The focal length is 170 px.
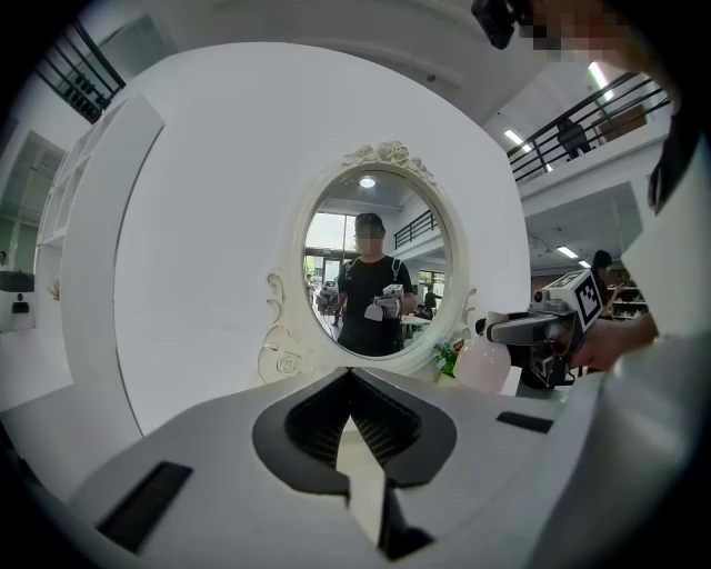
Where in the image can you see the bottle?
(484, 363)

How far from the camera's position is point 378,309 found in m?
0.453

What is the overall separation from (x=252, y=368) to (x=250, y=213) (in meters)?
0.413

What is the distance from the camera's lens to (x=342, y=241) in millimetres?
444

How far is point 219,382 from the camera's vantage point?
36.7 centimetres

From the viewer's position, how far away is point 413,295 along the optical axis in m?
0.471

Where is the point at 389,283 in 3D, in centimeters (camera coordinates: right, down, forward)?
(10.1, -0.3, 46.3)

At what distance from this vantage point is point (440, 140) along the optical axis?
1.576ft

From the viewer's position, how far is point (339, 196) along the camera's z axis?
439 mm

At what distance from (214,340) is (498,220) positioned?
1060 millimetres

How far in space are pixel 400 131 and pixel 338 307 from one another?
619 millimetres

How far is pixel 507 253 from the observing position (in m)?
0.531

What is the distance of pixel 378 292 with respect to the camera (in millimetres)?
456

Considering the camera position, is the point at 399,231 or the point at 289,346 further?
the point at 399,231

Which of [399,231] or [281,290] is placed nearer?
[281,290]

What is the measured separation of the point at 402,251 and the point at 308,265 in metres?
0.269

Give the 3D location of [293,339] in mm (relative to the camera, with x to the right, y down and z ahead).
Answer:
(-145, 134, 389)
